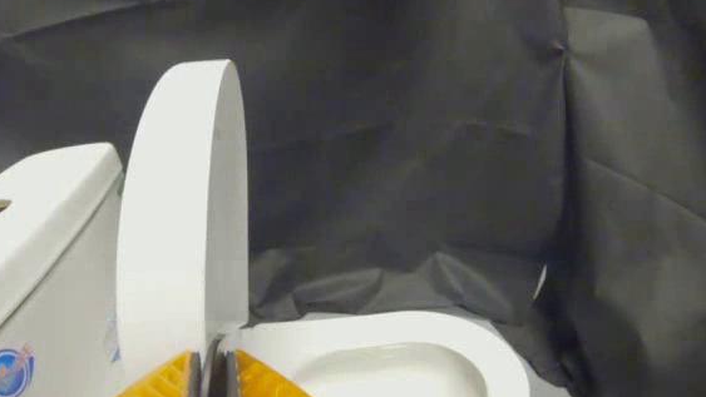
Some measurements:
Input: Which is further off, the spot at pixel (33, 211) or the spot at pixel (405, 254)?
Output: The spot at pixel (405, 254).
Input: What distance separates the spot at pixel (453, 48) from the camera? (in millimeters)
Output: 882 mm.
Input: What is the distance between the camera and the spot at pixel (143, 85)? (in millimeters)
Output: 719 mm.
Input: what is distance of the spot at pixel (261, 198) to the camera
(in millimeters)
Output: 987 mm.
Input: Tell me how far into the scene the spot at pixel (503, 122) sits, measured from the camera. (in millimeters)
Output: 1012 mm.
Input: Camera distance of the spot at pixel (57, 194)? (in millimeters)
Output: 259 mm.
